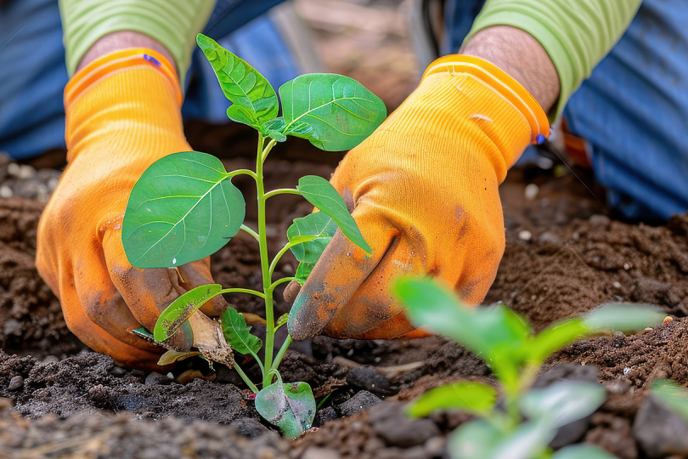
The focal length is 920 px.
**Length of the orange glove cuff at 498,87 (longest side)? Tell me briefly.**
0.083 m.

**What width must the gripper clear to close on the orange gardening glove at 99,199? Tell me briefly.**
It measures about 0.111 m.

**What's the overall length of the plant stem at 265,262? Tell me briefly.**
0.136 m end to end.

**Who is nearer to the camera, the orange glove cuff at 498,87 or the plant stem at 265,262? Tell me briefly.**
The plant stem is nearer.

